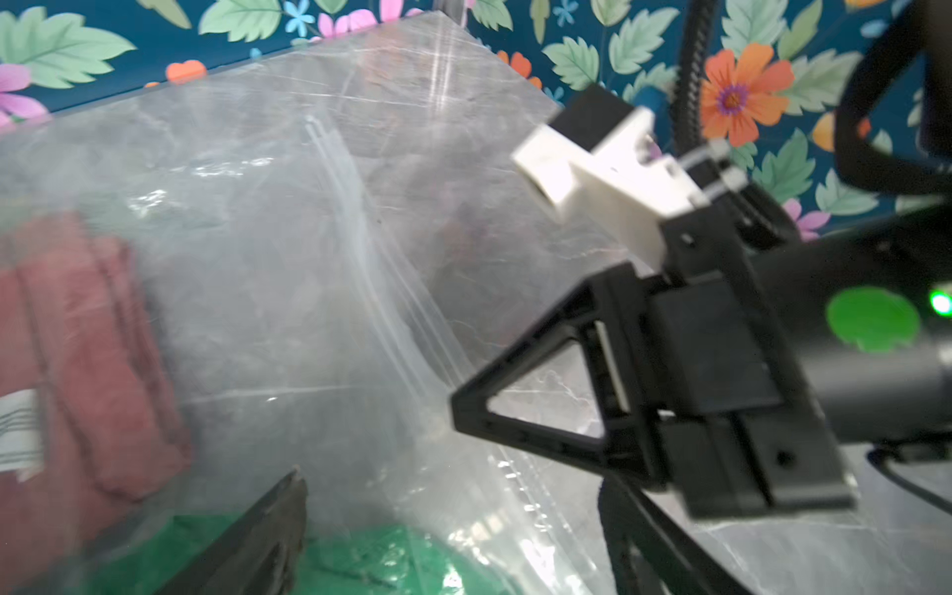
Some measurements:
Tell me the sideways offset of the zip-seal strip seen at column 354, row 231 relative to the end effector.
8.1 centimeters to the left

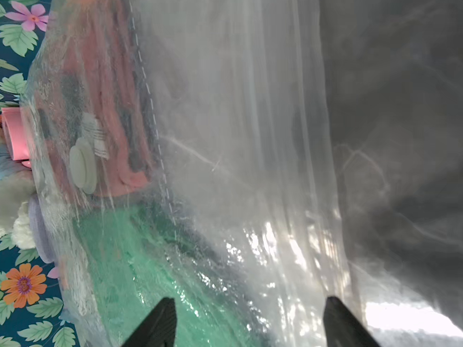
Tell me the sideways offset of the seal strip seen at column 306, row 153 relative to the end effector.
3.2 centimeters to the right

